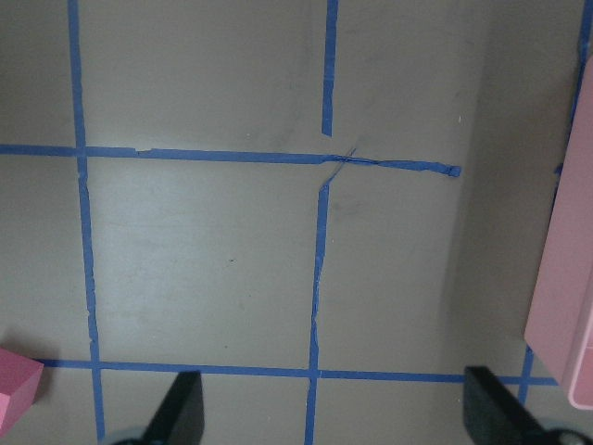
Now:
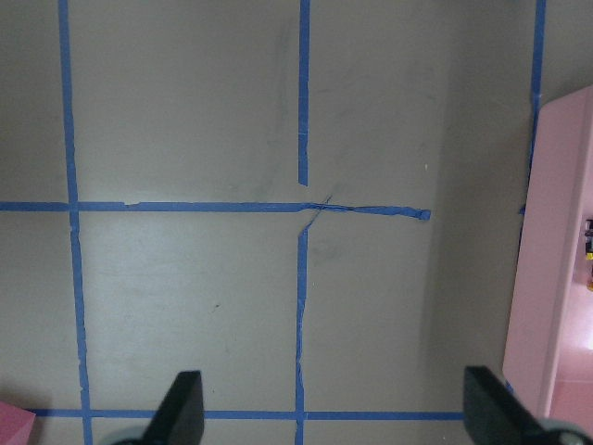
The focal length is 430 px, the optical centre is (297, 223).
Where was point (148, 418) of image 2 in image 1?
[159, 372]
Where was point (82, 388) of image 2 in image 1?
[91, 340]
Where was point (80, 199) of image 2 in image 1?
[88, 144]
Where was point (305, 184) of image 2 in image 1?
[328, 134]
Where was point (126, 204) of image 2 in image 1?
[137, 150]
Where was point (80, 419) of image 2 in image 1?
[89, 370]
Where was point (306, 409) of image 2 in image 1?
[320, 367]
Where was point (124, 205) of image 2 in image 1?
[135, 151]
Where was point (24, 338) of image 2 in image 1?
[31, 288]
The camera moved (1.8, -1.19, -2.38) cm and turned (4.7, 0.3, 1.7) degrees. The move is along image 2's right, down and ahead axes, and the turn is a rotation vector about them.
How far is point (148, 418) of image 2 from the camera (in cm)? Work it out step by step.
In image 1: (159, 372)
Lens distortion: small
Corrected for the turn = (159, 372) rotated by (-4.7, -0.3, -1.7) degrees = (157, 417)
Parallax in x = 157 - 148 = 9 px, too small to triangulate
Depth ~ 48.4 cm
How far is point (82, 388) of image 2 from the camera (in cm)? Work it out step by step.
In image 1: (91, 340)
Lens distortion: small
Corrected for the turn = (91, 340) rotated by (-4.7, -0.3, -1.7) degrees = (87, 386)
Parallax in x = 87 - 82 = 5 px, too small to triangulate
Depth ~ 47.9 cm
